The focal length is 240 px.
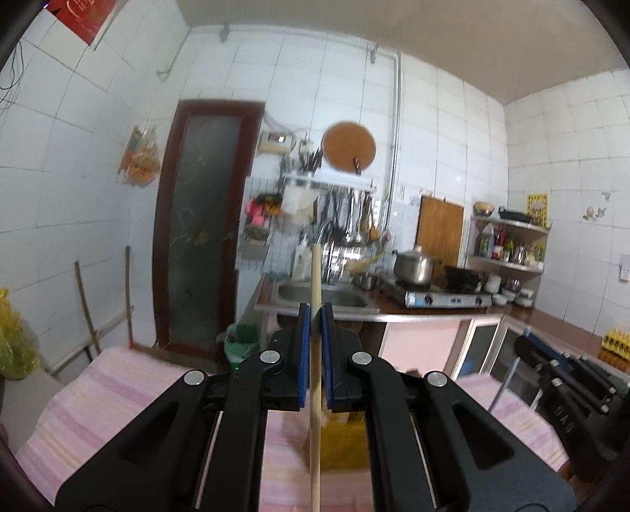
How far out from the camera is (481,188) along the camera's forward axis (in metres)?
1.727

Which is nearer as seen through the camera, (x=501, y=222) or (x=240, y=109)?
(x=240, y=109)

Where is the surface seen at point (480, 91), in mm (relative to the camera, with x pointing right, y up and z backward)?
(1666, 1600, -1621)

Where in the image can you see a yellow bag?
(12, 347)

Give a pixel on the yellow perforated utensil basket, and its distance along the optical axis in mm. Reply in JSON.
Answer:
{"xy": [341, 445], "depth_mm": 259}

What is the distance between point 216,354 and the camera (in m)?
1.604

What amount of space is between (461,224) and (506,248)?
0.472 m

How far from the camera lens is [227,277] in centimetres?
155.1

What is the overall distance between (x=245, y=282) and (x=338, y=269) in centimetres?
61.1

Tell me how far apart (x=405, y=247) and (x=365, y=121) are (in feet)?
3.122

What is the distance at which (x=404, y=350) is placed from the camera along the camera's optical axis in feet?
3.828

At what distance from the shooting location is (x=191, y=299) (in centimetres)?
154.7

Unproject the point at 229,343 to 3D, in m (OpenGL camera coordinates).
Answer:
(-0.492, -0.535, -1.276)

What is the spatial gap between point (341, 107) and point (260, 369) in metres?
1.771

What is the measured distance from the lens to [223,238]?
1516 millimetres

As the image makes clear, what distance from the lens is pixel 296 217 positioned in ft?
4.612

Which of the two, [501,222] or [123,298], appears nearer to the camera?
[123,298]

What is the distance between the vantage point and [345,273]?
1.567 metres

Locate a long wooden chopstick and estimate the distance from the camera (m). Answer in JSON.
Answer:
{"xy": [315, 433], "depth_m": 0.091}
